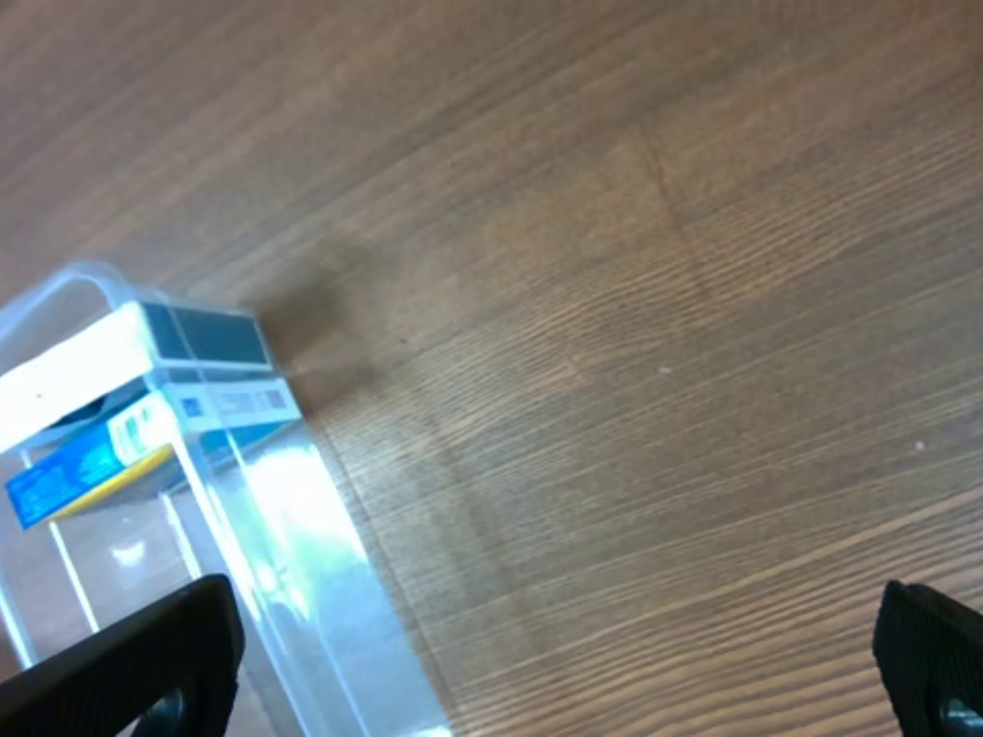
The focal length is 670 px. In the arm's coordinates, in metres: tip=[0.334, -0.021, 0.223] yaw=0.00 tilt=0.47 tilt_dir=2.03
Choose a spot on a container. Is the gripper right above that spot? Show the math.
Container: pixel (242, 518)
Going straight down, the gripper lands at: (684, 435)
Offset right in the picture ≈ -0.200 m
Offset up in the picture ≈ -0.040 m
Picture right, in the arm's axes = (cos(yaw), sin(yaw)) = (cos(0.00), sin(0.00)) = (1.000, 0.000)
Picture up, in the arm's axes = (-sin(yaw), cos(yaw)) = (0.000, 1.000)
Move = offset right × picture right + offset up × picture up = -0.200 × (1.000, 0.000) + (-0.040) × (0.000, 1.000) = (-0.200, -0.040) m
New position = tip + move = (0.334, -0.021) + (-0.200, -0.040) = (0.134, -0.061) m
Distance to move = √((-0.200)² + (-0.040)²) = 0.204 m
Lined up (within 0.02 m)? 0.204 ≥ 0.02, so no
